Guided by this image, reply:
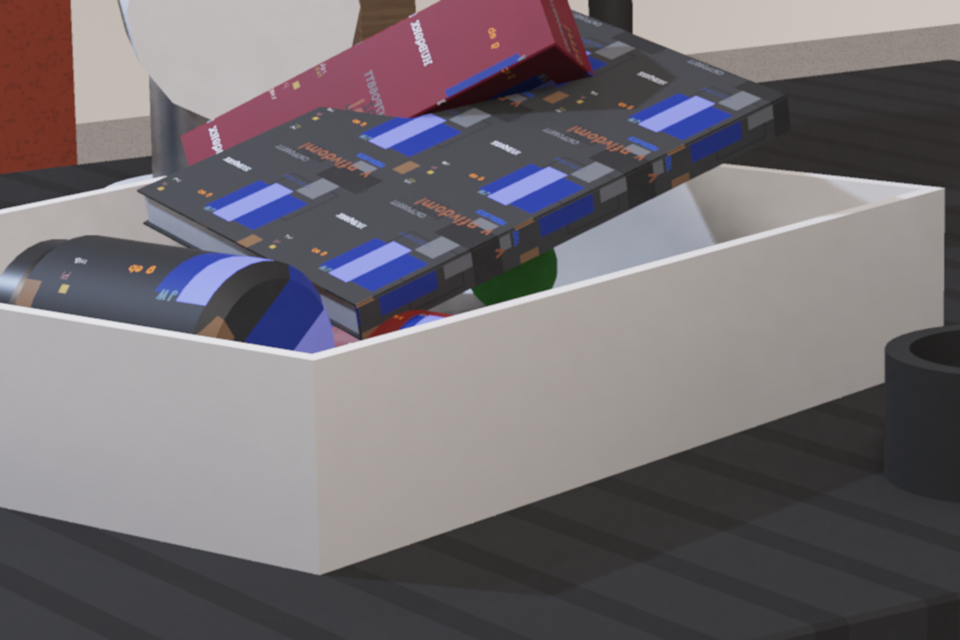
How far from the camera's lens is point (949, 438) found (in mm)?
1313

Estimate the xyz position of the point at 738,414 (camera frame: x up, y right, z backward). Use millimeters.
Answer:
(-37, 101, -1426)

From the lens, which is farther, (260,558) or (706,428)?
(706,428)

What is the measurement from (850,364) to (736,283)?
94 mm

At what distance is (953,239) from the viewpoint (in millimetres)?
1813

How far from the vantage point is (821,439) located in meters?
1.413

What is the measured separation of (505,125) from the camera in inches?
58.78

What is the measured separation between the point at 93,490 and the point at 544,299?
17.7 centimetres

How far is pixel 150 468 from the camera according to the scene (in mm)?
1282

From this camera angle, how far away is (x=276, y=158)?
4.898ft

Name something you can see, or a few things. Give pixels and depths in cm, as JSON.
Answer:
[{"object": "book", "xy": [465, 177], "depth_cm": 145.6}]

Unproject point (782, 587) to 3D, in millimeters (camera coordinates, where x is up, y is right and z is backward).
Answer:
(-89, 101, -1213)

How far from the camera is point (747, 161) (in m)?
2.053

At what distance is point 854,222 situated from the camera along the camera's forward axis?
1.475m

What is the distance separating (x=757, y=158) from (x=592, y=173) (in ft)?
2.062

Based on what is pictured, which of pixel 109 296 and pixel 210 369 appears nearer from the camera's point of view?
pixel 210 369

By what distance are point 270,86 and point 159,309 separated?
0.404m

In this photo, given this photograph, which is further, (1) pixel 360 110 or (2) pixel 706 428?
(1) pixel 360 110
